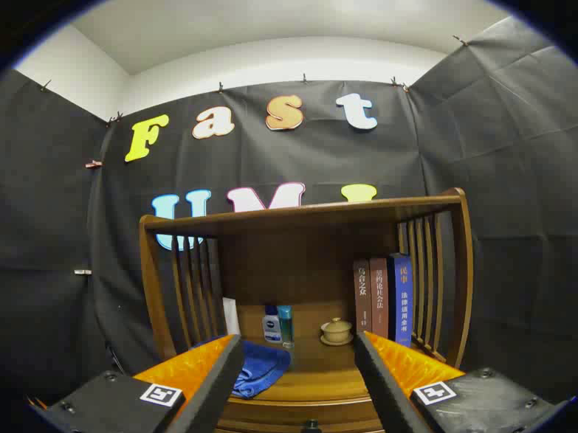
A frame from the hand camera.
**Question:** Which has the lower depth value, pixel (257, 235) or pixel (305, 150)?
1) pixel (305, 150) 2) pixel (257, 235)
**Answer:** 2

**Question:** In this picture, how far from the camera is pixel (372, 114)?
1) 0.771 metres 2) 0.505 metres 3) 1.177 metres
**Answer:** 3

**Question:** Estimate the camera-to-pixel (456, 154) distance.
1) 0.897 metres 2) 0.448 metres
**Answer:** 1

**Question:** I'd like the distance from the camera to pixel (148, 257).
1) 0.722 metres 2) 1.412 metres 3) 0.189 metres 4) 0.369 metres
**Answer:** 4

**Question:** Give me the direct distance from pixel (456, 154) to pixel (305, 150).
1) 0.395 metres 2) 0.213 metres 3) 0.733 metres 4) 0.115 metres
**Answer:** 3

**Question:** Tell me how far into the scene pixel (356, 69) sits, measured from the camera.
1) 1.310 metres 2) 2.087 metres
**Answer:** 1

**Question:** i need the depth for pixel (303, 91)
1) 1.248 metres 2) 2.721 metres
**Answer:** 1

